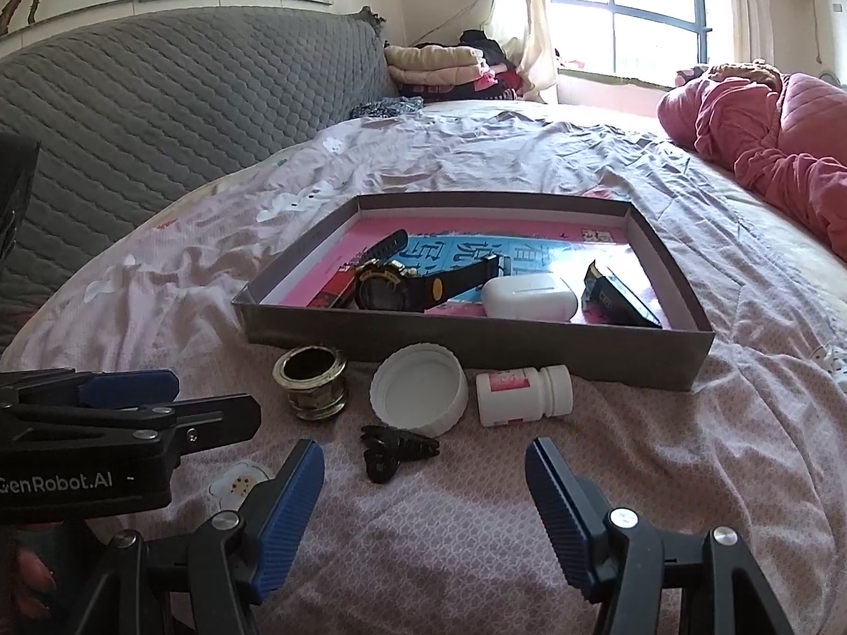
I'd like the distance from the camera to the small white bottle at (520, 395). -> About 17.3 cm
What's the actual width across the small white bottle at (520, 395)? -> About 2.6 cm
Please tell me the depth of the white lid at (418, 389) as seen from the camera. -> About 19.0 cm
